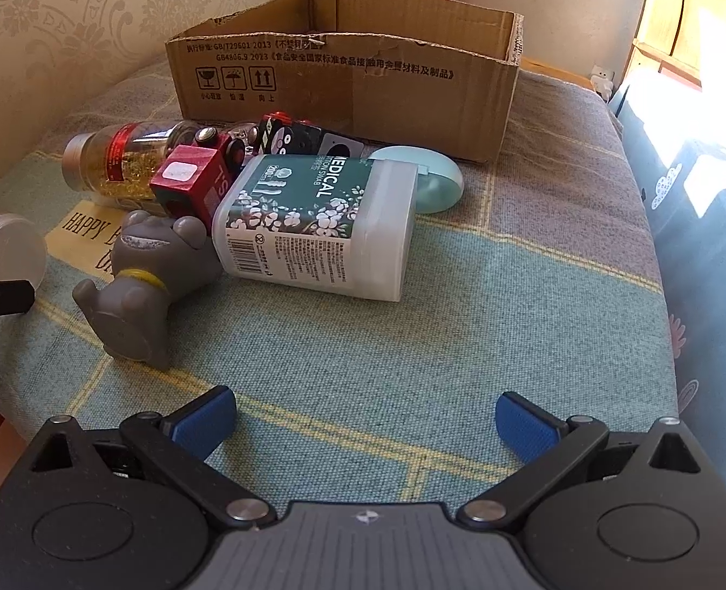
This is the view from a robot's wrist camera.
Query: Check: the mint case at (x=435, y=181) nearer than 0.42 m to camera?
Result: Yes.
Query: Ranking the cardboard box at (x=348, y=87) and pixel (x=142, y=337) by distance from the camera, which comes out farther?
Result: The cardboard box at (x=348, y=87).
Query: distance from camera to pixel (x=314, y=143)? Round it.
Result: Roughly 0.20 m.
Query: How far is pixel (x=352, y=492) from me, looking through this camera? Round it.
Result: Roughly 0.13 m.
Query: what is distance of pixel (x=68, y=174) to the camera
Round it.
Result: Roughly 0.19 m.
